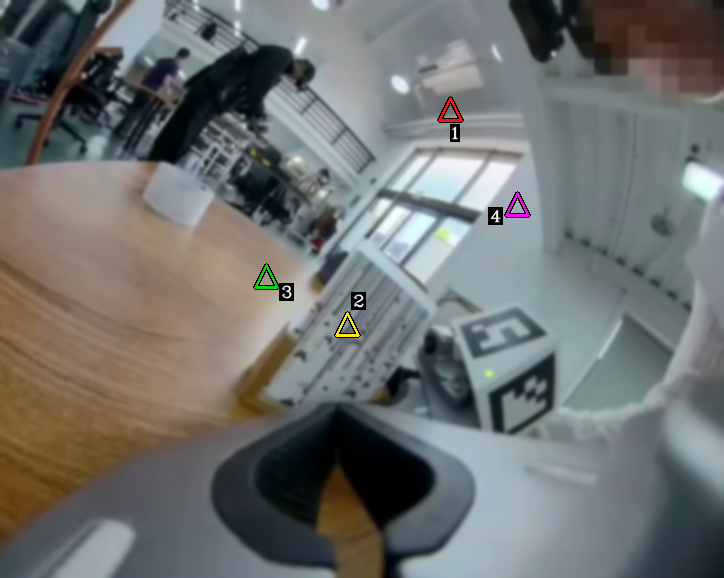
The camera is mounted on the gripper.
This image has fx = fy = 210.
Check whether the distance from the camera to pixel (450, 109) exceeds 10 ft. yes
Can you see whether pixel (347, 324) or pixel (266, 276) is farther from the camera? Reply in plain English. The farther one is pixel (266, 276).
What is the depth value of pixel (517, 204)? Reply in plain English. The depth is 9.5 ft.
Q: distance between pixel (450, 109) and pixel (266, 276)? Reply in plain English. I get 20.1 ft.
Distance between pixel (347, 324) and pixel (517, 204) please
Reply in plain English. ~12.7 ft
